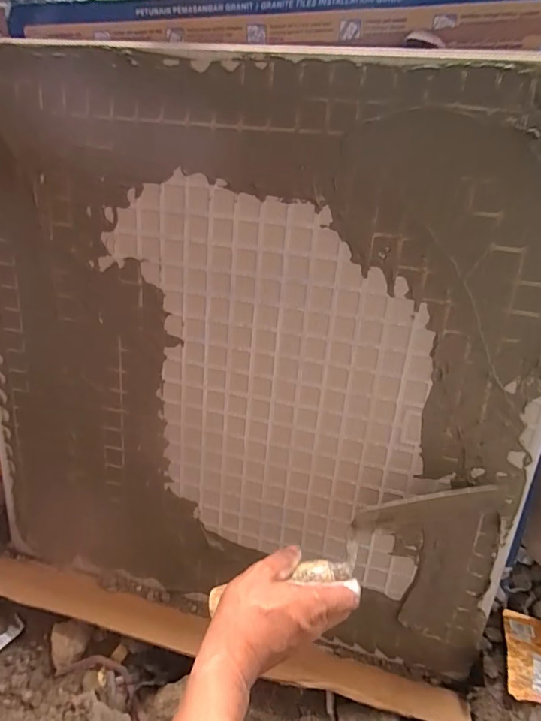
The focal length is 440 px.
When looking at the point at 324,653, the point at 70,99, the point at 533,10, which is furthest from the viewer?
the point at 324,653

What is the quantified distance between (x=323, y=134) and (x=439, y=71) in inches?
3.74

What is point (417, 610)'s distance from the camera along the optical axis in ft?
1.504

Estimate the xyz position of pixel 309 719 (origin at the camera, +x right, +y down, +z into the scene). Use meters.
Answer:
(0.042, 0.380, 0.461)

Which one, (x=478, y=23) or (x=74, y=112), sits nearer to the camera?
(x=478, y=23)

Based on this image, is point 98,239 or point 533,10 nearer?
point 533,10

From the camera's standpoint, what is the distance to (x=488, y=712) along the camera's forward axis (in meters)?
0.435

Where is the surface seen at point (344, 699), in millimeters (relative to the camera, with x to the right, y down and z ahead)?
(81, 365, 465)

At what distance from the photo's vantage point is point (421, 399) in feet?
1.287

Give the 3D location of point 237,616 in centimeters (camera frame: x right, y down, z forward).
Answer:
(-2.4, 19.4, 33.4)

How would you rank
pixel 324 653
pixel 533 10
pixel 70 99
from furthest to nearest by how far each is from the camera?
pixel 324 653
pixel 70 99
pixel 533 10

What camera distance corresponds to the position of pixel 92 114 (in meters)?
0.397

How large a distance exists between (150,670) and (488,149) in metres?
0.618

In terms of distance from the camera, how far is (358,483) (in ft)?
1.433

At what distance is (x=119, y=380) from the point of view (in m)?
0.486

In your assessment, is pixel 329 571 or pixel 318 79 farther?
pixel 329 571

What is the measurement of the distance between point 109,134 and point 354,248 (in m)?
0.243

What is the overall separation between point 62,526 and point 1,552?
119mm

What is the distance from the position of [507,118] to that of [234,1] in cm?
24.2

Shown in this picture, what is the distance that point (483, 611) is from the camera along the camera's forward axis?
437mm

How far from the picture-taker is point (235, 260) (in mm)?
405

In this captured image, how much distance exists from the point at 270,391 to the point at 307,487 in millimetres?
111

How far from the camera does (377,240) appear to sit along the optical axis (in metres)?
0.363
